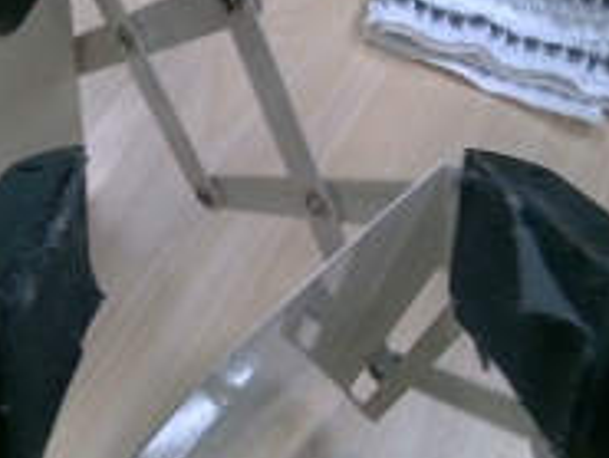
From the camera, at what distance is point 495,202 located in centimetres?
9.7

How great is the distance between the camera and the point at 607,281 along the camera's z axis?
0.08 meters

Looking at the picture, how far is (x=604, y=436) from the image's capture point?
0.270 ft

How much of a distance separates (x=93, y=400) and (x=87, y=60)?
12.3cm

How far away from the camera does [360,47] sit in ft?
1.21

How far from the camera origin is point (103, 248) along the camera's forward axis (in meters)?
0.29

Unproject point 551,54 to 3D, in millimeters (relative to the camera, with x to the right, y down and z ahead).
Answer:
(123, -88, 372)

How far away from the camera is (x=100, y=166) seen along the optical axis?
0.31m

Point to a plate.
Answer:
(340, 317)

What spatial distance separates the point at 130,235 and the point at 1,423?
0.23 meters

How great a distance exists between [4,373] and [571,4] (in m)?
0.37

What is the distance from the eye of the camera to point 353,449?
27.0 cm

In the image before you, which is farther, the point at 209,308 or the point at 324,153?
the point at 324,153

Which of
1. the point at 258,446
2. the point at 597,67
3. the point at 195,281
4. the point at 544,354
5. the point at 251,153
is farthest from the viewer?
the point at 597,67

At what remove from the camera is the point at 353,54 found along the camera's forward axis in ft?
1.20

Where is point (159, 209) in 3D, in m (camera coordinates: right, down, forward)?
(-0.063, -0.008, 0.303)

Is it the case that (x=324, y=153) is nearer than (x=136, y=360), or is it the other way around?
(x=136, y=360)
